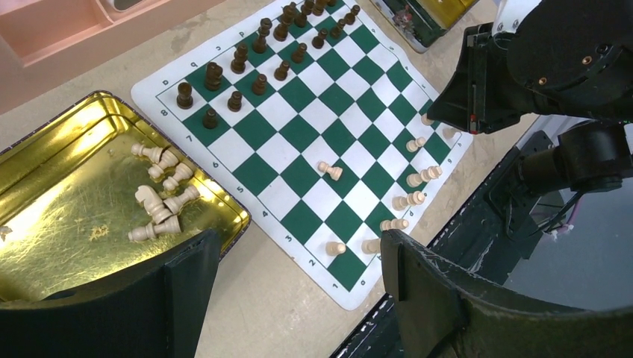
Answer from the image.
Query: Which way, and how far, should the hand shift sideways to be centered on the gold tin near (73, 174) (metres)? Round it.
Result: left 0.22 m
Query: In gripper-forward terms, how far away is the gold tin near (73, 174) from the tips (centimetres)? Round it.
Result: about 12 cm
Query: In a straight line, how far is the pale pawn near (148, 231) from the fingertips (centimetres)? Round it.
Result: about 20 cm
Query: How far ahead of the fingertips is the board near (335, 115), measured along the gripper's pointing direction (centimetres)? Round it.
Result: about 25 cm
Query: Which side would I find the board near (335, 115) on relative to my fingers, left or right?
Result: right
